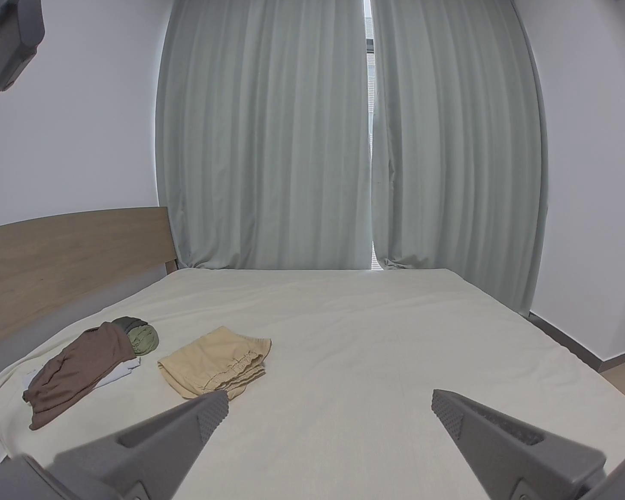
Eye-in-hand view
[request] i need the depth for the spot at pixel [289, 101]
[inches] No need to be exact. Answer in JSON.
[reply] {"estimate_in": 52}
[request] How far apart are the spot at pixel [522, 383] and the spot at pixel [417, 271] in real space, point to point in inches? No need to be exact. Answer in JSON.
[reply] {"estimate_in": 42}
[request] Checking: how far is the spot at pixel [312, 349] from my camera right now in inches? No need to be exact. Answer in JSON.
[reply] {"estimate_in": 23}
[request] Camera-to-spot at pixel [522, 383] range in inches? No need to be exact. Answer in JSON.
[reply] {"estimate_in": 13}
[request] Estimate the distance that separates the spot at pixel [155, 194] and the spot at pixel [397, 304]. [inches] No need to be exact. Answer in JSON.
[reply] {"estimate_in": 69}
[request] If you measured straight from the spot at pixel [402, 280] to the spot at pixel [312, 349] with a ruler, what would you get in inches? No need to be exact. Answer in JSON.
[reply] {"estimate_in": 31}
